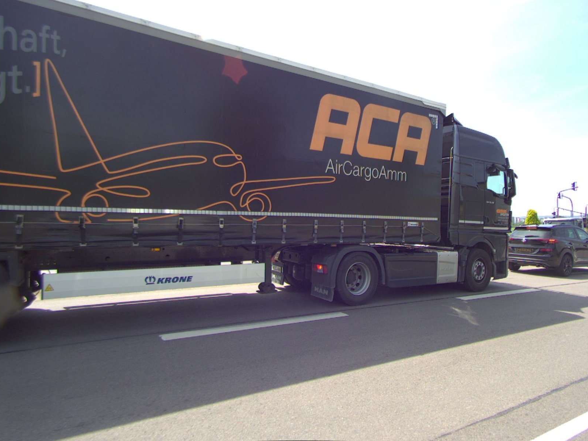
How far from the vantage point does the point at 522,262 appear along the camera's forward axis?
1259cm

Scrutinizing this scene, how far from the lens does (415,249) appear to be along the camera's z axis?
8.11 metres

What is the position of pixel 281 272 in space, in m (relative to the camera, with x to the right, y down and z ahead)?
(-0.28, 1.11, 7.99)

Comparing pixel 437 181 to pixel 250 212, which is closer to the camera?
pixel 250 212

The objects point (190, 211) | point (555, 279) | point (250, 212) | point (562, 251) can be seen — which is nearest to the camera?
point (190, 211)

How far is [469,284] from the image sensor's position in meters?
8.22

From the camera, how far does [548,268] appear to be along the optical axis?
1253 cm

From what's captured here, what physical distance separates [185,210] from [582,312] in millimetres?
6963

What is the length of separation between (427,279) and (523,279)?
4.43 metres

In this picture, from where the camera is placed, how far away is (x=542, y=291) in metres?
8.27

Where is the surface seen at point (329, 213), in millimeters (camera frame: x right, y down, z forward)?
(621, -115, 6277)

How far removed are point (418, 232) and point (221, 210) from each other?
4156mm

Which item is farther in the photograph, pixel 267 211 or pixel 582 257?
pixel 582 257

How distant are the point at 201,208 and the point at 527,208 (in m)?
67.8

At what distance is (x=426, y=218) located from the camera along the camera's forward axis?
748 centimetres

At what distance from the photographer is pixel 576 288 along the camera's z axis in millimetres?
8670

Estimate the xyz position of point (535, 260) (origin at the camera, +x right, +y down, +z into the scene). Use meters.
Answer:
(8.01, 1.26, 11.73)

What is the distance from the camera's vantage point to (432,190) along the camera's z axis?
7.58 meters

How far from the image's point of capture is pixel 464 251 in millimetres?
8068

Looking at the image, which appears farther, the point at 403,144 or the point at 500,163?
the point at 500,163

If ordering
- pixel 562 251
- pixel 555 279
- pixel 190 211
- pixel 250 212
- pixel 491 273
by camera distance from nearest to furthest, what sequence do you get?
pixel 190 211 → pixel 250 212 → pixel 491 273 → pixel 555 279 → pixel 562 251

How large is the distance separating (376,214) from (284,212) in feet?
6.52

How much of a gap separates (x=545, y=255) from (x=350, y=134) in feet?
29.6
